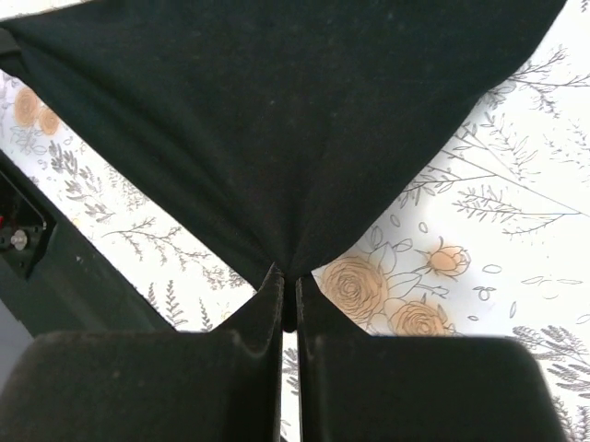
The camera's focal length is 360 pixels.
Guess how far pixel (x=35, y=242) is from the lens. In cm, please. approx. 33.3 cm
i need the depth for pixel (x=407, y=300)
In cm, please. approx. 20.0 cm
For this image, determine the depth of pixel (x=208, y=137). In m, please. approx. 0.197 m
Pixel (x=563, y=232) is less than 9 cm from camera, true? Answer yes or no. no
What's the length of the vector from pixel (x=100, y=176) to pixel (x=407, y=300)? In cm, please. approx. 26.2 cm
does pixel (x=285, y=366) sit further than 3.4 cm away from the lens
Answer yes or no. yes
